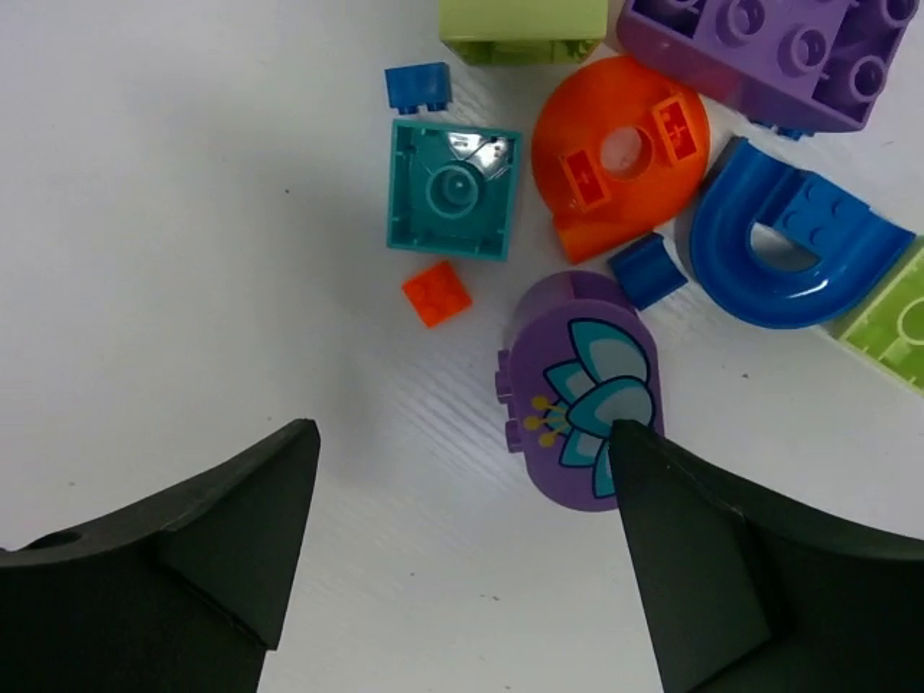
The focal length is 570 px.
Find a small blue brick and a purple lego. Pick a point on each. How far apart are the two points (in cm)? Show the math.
Small blue brick: at (419, 85), depth ≈ 14.7 cm
Purple lego: at (579, 364), depth ≈ 14.7 cm
Gap across the image ≈ 8.3 cm
Depth gap = 14.7 − 14.7 = 0.0 cm
Distance = √(gap across the image² + depth gap²) = √(8.3² + 0.0²) = 8.3 cm
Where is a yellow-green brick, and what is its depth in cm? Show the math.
Pixel: (488, 32)
Opposite edges: (441, 32), (605, 32)
Size in pixels = 605 − 441 = 164 px
Actual size ≈ 3.1 cm
Distance from the camera = focal length × actual size / size in pixels = 570 × 3.1 / 164 = 10.8 cm
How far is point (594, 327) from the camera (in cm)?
14.3
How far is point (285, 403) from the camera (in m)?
0.194
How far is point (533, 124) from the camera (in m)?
0.155
